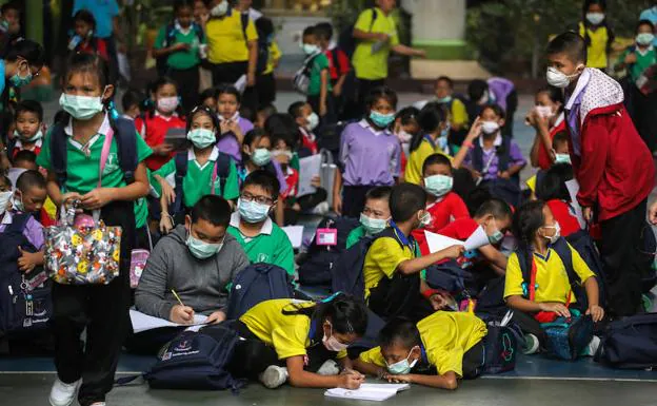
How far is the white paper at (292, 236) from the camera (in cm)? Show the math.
Endpoints: (293, 225), (293, 248)
True size ~ 17.3 cm
Apparent size = 248 - 225 = 23 px
Focal length ~ 1450 px
Distance = focal length * true size / apparent size = 1450 * 17.3 / 23 = 1090.7 cm
